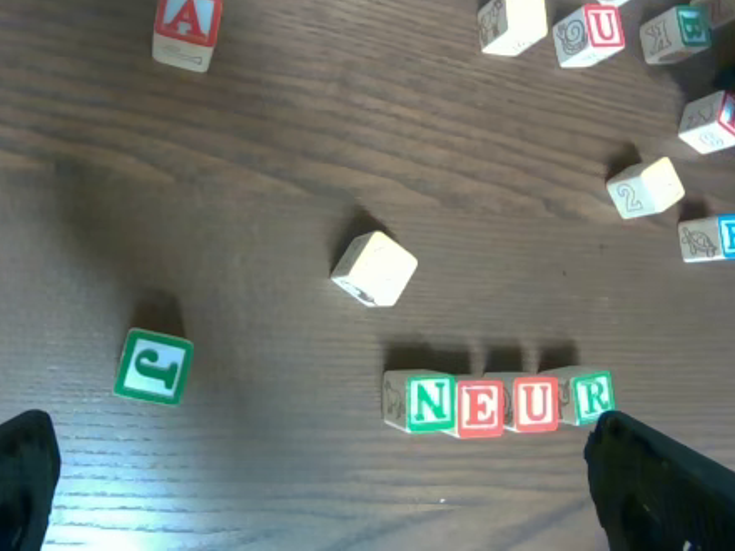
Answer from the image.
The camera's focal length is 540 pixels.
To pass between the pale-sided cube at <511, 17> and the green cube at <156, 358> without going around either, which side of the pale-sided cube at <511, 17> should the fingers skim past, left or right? left
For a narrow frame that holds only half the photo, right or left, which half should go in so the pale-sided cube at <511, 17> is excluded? left
